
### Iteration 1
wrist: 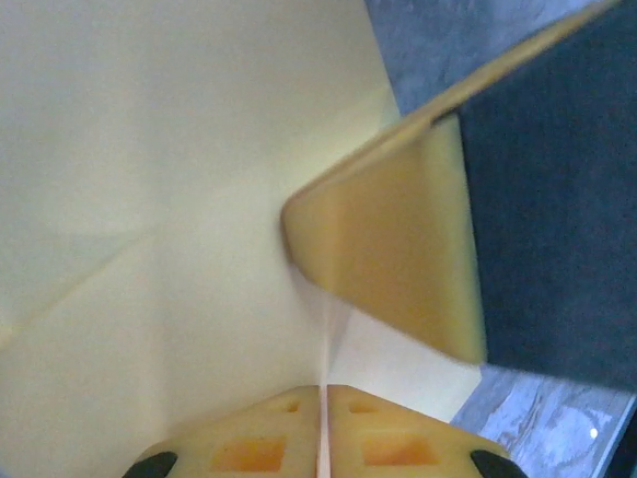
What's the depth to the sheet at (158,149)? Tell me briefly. Estimated at 6.9 cm.
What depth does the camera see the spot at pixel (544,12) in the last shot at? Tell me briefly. Somewhere near 14.0 cm.

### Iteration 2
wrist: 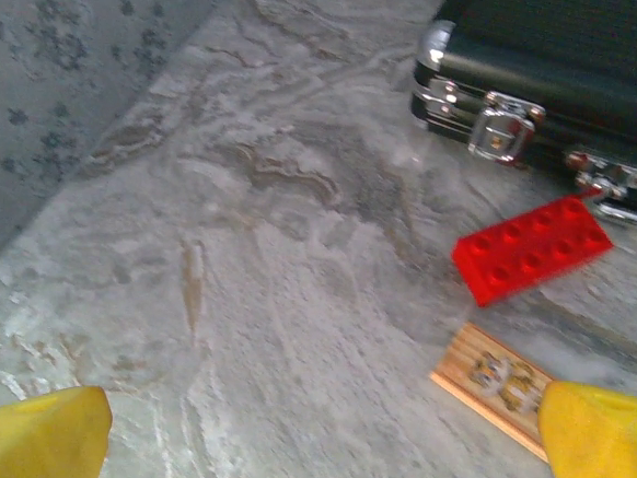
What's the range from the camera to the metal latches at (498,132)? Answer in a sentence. I'd say 20.7 cm.
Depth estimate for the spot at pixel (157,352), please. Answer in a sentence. It's about 21.6 cm away.
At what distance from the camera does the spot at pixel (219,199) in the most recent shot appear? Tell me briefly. Close to 25.3 cm.
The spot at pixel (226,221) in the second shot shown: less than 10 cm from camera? No
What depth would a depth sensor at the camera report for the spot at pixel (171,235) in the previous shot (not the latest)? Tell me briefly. Estimated at 7.2 cm.
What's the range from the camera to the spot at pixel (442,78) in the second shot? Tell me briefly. Maybe 20.8 cm.
